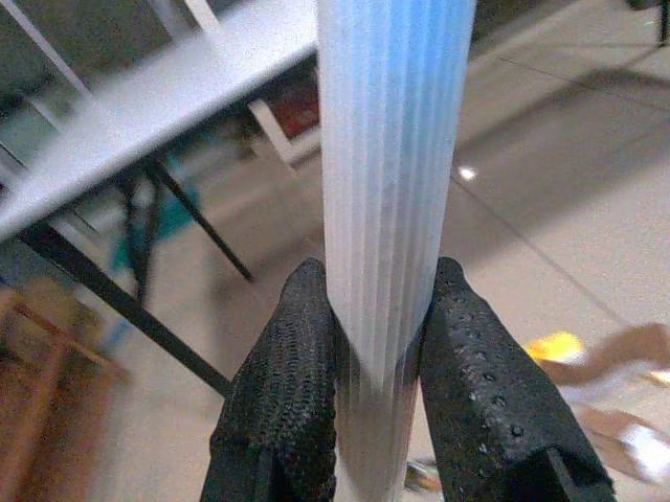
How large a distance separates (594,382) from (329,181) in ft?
2.691

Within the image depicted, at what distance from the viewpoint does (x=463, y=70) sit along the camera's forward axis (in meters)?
0.060

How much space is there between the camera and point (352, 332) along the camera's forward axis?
79mm

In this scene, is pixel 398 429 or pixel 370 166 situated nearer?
pixel 370 166

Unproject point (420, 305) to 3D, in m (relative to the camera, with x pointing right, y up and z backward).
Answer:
(0.014, -0.010, -0.074)

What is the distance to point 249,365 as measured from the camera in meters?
0.067

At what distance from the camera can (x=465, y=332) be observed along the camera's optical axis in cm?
6.6

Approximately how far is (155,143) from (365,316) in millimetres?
560

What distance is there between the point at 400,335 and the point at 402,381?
0.014 m

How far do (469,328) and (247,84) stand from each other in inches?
22.11

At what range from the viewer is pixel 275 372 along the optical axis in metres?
0.062

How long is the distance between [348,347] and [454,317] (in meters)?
0.023

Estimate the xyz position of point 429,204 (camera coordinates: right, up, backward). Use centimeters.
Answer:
(1.4, 0.7, -6.3)

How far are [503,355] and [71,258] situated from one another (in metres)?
0.707

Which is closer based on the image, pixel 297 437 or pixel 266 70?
pixel 297 437

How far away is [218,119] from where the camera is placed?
57.0 centimetres

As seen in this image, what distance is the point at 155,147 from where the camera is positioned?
0.560 m

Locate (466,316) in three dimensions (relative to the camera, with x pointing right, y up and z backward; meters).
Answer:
(0.021, -0.011, -0.068)

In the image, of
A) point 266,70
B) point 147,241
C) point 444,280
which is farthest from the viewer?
point 147,241

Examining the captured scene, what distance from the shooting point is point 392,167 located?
60 millimetres

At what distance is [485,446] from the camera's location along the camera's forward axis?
0.059 m

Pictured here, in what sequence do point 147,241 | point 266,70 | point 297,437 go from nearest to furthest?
point 297,437
point 266,70
point 147,241

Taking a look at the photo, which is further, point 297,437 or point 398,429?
point 398,429
